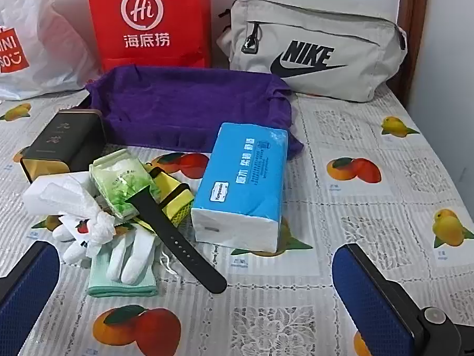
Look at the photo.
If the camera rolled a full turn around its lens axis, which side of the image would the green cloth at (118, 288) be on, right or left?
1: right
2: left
2
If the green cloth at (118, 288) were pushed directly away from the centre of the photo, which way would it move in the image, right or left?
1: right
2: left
2
